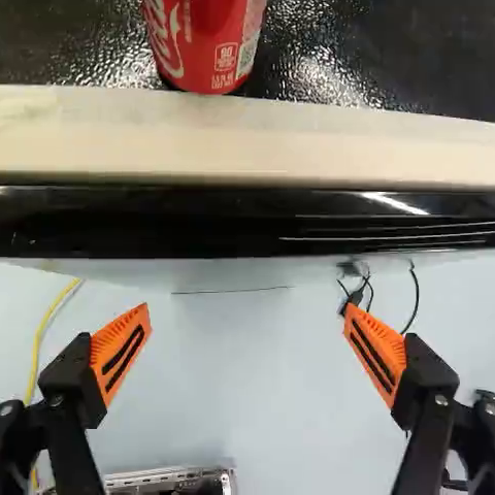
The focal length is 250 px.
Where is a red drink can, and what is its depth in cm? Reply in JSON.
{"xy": [208, 43], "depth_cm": 11.9}
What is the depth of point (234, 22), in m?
0.111
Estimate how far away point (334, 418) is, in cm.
92.3
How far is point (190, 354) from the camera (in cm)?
86.4
